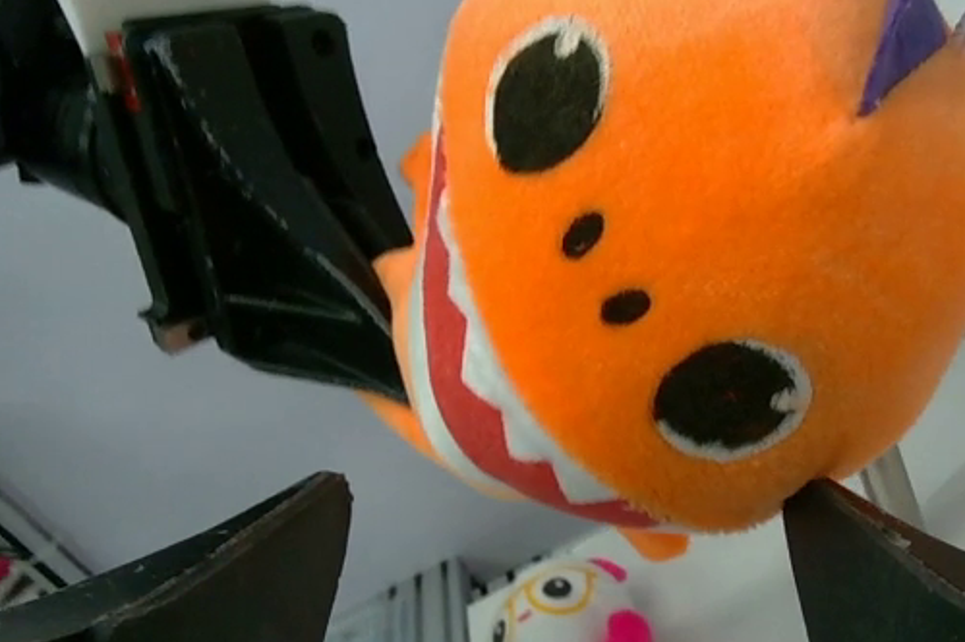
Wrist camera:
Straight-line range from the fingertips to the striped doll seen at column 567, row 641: 380 millimetres.
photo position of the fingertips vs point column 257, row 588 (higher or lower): Higher.
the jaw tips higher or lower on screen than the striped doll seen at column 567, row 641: Higher.
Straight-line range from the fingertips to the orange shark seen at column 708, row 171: 73 millimetres.
